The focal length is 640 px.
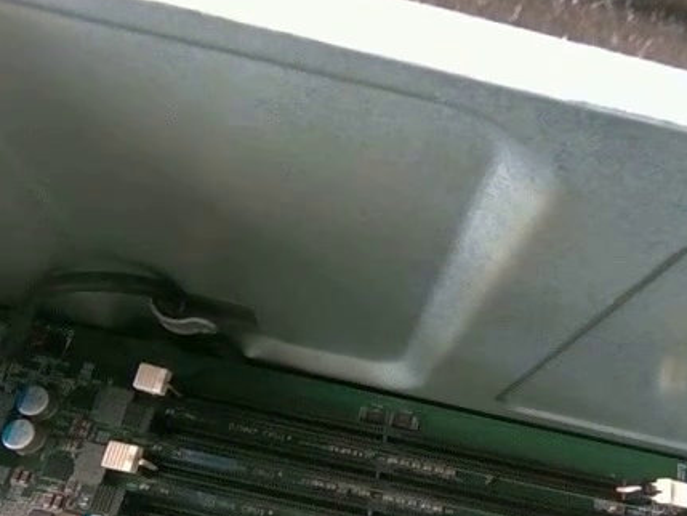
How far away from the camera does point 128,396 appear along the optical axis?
18.0 cm

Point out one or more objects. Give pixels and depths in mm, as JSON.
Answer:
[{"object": "grey metal wall", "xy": [297, 183], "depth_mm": 99}]

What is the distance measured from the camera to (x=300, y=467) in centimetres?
17.4

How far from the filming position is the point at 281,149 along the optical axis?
92 millimetres

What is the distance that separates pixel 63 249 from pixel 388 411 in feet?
0.309

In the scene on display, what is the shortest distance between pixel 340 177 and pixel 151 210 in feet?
0.143

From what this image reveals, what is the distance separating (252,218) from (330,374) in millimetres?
84

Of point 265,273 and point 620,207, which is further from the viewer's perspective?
point 265,273

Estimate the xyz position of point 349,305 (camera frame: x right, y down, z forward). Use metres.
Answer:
(0.002, 0.011, 0.142)

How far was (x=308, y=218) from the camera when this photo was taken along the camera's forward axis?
11.0 centimetres

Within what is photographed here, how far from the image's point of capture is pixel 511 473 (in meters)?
0.174

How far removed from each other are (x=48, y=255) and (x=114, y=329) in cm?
4.2

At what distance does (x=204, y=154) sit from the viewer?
0.320 feet

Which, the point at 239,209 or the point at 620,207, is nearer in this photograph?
the point at 620,207

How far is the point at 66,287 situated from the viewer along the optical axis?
0.492 ft

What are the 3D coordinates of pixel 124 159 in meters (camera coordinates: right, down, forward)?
(-0.034, -0.015, 0.105)

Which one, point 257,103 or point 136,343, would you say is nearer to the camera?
point 257,103

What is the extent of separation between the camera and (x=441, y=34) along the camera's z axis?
4.8cm
